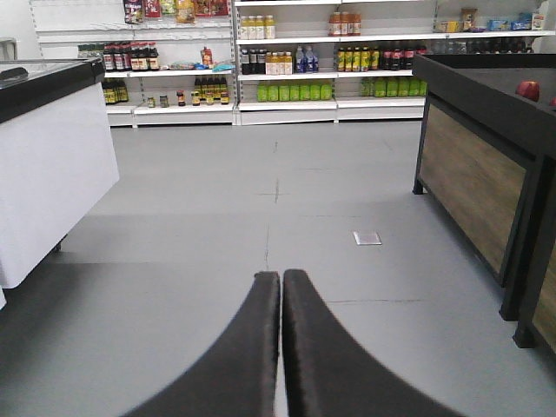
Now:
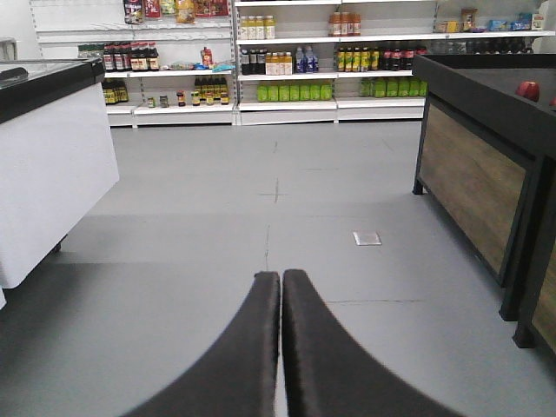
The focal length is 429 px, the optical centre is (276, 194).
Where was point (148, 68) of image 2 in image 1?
[148, 68]
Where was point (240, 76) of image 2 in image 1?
[240, 76]
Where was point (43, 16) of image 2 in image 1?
[43, 16]
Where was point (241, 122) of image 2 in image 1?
[241, 122]
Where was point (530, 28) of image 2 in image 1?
[530, 27]
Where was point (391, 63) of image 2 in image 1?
[391, 63]
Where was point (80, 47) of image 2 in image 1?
[80, 47]
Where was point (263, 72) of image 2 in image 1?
[263, 72]
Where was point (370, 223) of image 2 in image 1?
[370, 223]
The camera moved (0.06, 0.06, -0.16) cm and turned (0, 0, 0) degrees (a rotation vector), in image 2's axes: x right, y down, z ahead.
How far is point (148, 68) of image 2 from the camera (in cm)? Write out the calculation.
In image 1: (148, 68)
Lens distortion: small
Without the rotation = (148, 68) rotated by (0, 0, 0) degrees = (148, 68)
Disparity in x = 148 - 148 = 0 px, too small to triangulate
Estimated depth ≈ 389.0 cm
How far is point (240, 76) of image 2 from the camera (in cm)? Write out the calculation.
In image 1: (240, 76)
Lens distortion: small
Without the rotation = (240, 76) rotated by (0, 0, 0) degrees = (240, 76)
Disparity in x = 240 - 240 = 0 px, too small to triangulate
Estimated depth ≈ 390.7 cm
